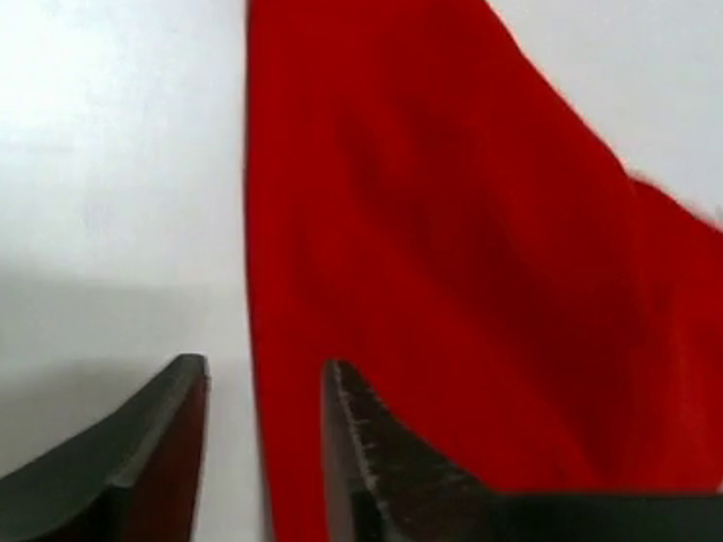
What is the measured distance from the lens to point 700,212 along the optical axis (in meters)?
0.290

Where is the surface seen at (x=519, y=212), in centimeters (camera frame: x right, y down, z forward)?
(4.0, -1.5, 20.1)

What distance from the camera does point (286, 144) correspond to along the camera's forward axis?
0.193 metres

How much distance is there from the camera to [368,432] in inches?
4.01

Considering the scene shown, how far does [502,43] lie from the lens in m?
0.213

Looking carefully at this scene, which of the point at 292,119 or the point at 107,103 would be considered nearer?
the point at 107,103

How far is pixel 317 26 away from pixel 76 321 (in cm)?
9.5

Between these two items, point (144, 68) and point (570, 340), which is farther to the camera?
point (570, 340)

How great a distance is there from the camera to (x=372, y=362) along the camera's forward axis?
0.196 metres

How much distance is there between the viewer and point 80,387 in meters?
0.171

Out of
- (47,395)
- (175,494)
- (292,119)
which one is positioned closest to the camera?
(175,494)

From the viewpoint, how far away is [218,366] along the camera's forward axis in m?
0.190

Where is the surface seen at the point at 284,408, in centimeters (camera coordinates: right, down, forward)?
(-2.0, 3.6, 19.7)

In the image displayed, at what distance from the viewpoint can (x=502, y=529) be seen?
3.7 cm

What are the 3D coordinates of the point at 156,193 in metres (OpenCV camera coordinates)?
(-0.049, -0.018, 0.177)

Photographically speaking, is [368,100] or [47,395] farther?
[368,100]

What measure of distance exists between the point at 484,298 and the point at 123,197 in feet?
0.307

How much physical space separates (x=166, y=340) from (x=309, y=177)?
0.181ft

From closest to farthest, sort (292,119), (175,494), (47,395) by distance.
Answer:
(175,494) < (47,395) < (292,119)

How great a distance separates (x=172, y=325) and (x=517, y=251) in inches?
3.52

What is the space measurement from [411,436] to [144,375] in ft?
0.316

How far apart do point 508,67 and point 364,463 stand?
14.8cm

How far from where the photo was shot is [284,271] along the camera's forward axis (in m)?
0.194
